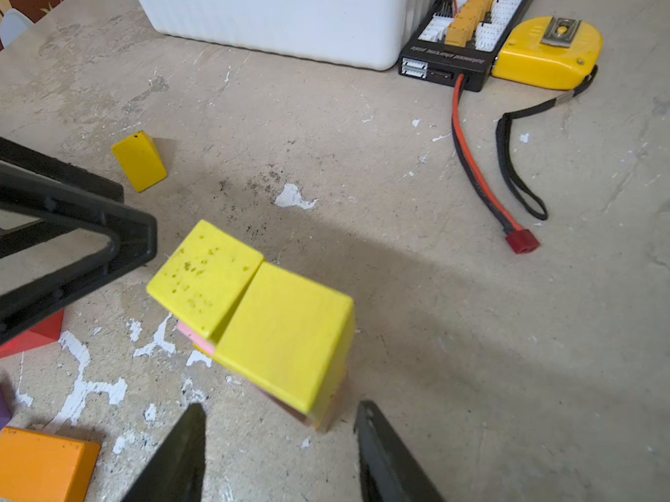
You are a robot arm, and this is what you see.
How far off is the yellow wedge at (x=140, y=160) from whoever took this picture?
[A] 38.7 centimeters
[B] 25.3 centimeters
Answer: [B]
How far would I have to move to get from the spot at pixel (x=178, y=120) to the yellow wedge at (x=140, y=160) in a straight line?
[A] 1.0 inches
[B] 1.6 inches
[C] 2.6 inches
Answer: [C]
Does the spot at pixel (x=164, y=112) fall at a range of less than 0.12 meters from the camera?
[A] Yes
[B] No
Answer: [B]
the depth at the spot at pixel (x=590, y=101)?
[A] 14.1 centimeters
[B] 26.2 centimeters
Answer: [B]
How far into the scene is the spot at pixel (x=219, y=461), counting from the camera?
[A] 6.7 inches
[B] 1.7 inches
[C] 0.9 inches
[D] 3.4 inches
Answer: [A]
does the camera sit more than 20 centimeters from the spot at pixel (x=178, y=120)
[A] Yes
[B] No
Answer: [A]
